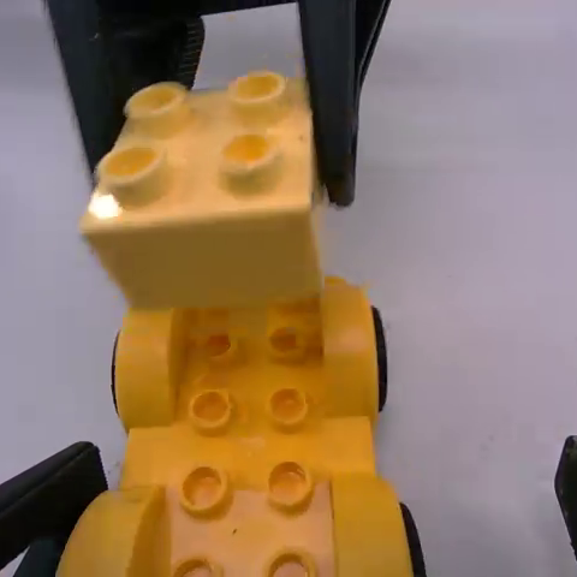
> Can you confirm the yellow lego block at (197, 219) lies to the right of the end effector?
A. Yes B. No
B.
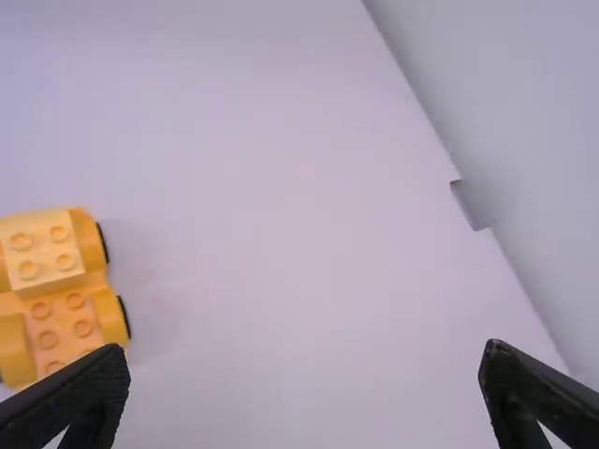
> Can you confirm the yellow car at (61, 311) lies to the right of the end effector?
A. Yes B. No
B.
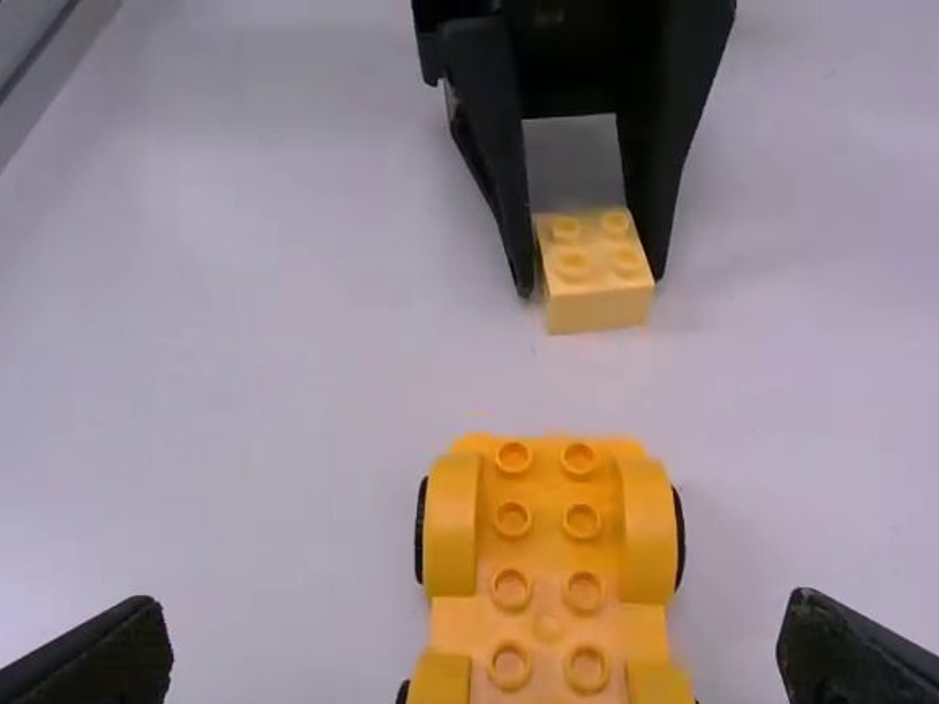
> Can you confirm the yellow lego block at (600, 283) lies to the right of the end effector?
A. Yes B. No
A.
